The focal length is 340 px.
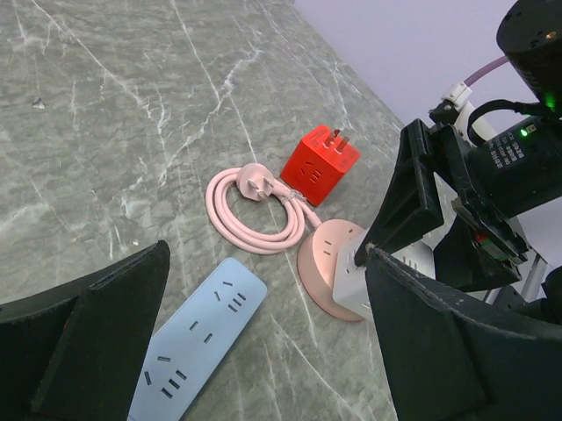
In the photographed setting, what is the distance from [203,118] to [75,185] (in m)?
0.17

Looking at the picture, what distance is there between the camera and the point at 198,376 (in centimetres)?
21.2

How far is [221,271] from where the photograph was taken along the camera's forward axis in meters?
0.26

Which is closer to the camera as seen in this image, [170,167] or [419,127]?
[419,127]

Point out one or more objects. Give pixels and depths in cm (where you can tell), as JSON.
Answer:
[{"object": "bright red plug", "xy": [320, 163], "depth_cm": 36.5}, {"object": "pink cable coil", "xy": [255, 220]}, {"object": "light blue power strip", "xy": [198, 346], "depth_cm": 22.2}]

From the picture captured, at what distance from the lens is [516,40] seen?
6.65 inches

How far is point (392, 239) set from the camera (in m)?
0.24

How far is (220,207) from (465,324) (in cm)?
26.7

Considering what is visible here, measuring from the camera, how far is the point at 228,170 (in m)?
0.35

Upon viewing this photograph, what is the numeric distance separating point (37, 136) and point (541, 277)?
2.421ft

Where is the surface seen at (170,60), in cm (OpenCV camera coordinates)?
(-13.9, -19.5, 43.6)

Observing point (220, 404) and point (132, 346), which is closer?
point (132, 346)

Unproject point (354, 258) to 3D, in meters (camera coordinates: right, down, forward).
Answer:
(0.062, 0.038, 0.286)

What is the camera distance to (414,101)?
686mm

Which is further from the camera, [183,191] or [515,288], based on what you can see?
[515,288]

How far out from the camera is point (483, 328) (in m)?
0.07

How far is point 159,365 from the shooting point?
204mm

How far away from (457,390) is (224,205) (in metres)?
0.27
